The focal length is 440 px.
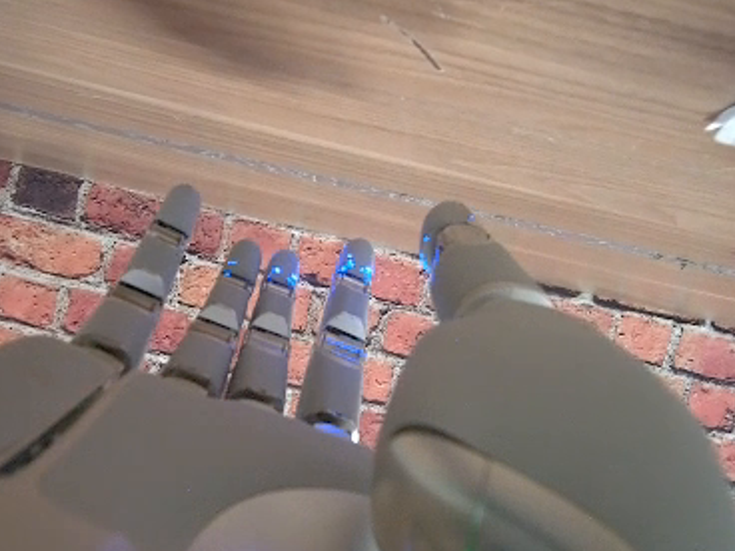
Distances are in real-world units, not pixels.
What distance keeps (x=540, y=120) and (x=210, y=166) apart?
276 millimetres

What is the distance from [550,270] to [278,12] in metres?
0.495

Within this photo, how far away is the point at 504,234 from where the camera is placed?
0.440 metres

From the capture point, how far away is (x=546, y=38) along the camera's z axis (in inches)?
6.39

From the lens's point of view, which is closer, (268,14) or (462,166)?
(268,14)

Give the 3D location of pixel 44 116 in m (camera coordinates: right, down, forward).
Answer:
(-0.258, -0.118, 0.323)

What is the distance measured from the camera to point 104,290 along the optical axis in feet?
1.849

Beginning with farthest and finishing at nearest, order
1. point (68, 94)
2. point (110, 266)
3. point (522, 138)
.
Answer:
point (110, 266), point (68, 94), point (522, 138)

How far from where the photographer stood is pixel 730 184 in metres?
0.255

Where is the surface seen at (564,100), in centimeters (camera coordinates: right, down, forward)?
(7.7, -6.5, 19.8)

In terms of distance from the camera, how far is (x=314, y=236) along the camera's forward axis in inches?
24.48

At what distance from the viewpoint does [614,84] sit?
0.184 meters

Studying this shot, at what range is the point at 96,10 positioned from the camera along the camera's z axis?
0.177 meters

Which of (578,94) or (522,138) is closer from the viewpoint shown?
(578,94)

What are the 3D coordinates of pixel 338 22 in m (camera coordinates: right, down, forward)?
(-0.012, -0.085, 0.166)

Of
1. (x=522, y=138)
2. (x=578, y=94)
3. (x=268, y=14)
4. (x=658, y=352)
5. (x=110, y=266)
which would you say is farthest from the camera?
(x=658, y=352)

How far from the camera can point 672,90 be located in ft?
0.601

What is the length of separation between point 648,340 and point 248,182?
25.22 inches

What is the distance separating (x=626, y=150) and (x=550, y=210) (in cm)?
11.0

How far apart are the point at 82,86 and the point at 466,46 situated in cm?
23.1

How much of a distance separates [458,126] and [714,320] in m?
0.672

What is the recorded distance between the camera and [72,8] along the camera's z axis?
178 mm

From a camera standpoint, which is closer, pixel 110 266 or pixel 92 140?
pixel 92 140
